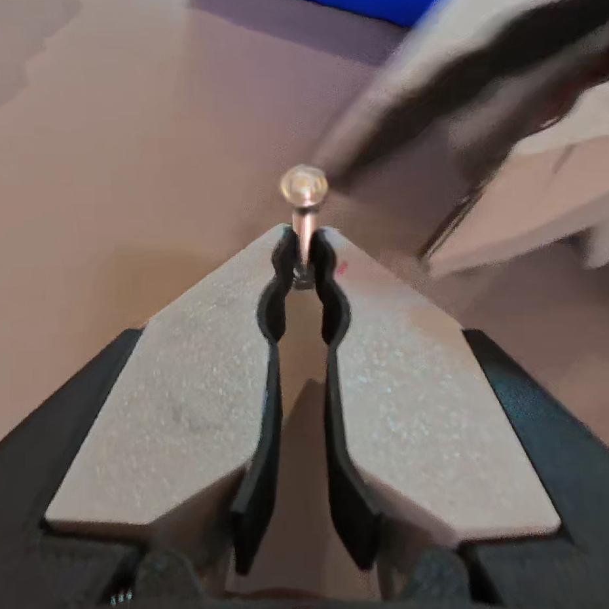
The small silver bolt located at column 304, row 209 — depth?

4.8 in.

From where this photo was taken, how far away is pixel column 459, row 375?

3.4 in, roughly.

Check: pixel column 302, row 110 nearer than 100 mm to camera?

no

